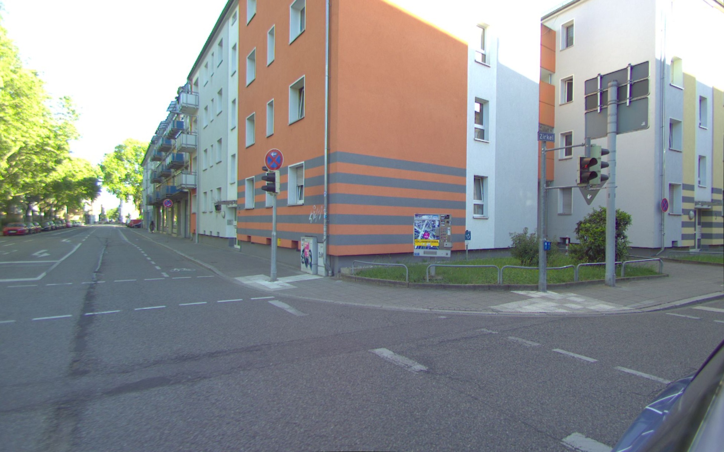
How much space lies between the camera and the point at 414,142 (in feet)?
39.3

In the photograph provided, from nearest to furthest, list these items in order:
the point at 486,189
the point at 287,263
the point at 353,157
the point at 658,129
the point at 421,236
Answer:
the point at 421,236
the point at 353,157
the point at 287,263
the point at 486,189
the point at 658,129

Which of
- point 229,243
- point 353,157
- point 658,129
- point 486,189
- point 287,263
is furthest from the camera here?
point 229,243

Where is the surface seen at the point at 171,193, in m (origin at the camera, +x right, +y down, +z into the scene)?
(-15.94, -2.33, 32.12)

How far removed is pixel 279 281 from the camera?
981 cm

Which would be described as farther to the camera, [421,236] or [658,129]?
[658,129]

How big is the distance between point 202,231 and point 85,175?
212ft

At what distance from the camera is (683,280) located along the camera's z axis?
10.5 metres

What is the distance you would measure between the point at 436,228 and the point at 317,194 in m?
4.03

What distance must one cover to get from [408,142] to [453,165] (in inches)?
83.7

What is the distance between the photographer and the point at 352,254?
1092cm

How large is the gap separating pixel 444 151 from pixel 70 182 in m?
73.2

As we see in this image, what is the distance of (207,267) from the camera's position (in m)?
13.1

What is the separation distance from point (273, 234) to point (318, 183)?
13.0 feet

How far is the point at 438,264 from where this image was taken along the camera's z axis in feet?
35.6

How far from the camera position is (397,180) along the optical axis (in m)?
11.6

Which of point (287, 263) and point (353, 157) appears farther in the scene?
point (287, 263)

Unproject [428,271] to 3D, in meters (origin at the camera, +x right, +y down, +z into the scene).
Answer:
(1.79, 1.19, 9.36)

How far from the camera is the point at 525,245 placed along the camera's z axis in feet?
35.9

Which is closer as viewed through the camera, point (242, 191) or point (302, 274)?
point (302, 274)

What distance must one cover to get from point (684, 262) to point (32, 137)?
5892cm

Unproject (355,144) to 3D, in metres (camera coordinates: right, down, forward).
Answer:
(-0.04, -2.13, 10.74)

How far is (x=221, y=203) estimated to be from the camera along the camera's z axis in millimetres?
21175
